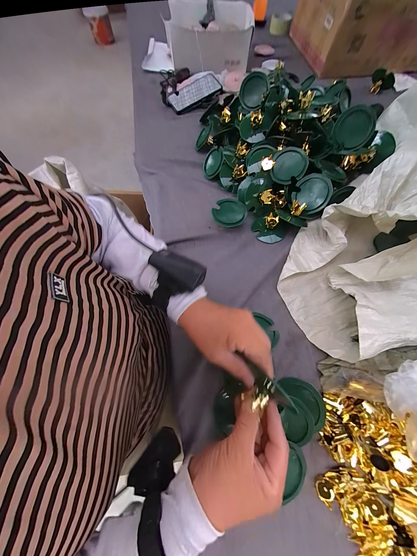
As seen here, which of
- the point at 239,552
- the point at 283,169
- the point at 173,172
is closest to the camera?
the point at 239,552

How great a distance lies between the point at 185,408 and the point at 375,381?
0.914 ft

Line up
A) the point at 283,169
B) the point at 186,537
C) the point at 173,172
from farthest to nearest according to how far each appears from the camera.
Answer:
the point at 173,172 → the point at 283,169 → the point at 186,537

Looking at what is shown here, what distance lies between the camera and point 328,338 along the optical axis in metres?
0.35

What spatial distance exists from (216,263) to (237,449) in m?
0.30

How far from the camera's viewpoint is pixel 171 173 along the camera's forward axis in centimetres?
51.3

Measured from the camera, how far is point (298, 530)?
26.0 centimetres

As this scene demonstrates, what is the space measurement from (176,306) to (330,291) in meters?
0.31

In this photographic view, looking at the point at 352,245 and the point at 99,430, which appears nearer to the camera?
the point at 99,430

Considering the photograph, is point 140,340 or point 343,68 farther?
point 343,68

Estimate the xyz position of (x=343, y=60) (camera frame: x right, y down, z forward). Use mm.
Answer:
(436, -701, 629)

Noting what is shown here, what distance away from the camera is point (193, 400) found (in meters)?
0.29

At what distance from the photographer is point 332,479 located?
268mm

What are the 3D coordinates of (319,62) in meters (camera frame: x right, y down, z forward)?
(0.392, -0.765, 0.692)

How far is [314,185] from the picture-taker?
1.305 feet

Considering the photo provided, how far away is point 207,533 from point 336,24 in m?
1.12

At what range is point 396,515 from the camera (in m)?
0.25

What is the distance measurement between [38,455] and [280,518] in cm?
31.4

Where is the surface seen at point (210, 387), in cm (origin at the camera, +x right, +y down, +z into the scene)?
(0.4, 17.5, 31.1)

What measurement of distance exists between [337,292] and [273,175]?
27.7 centimetres

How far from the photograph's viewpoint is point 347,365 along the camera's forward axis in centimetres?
30.3

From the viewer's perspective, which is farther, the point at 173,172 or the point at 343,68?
the point at 343,68

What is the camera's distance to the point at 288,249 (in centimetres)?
41.3
